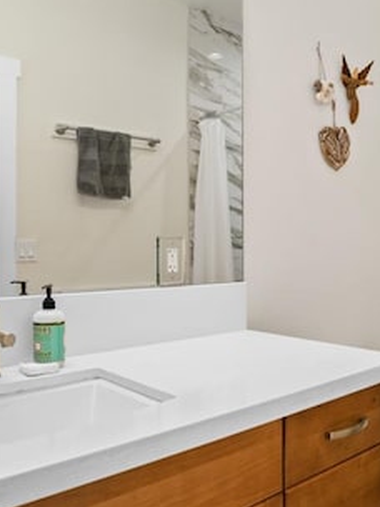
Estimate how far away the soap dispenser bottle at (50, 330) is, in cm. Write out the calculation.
Opposite edges: (49, 285), (48, 364)
True span ≈ 16.6 cm
Span in pixels = sqrt((49 - 48)^2 + (364 - 285)^2) = 79 px
Focal length ≈ 550 px
Depth = focal length * true span / span in pixels = 550 * 16.6 / 79 = 115.6 cm
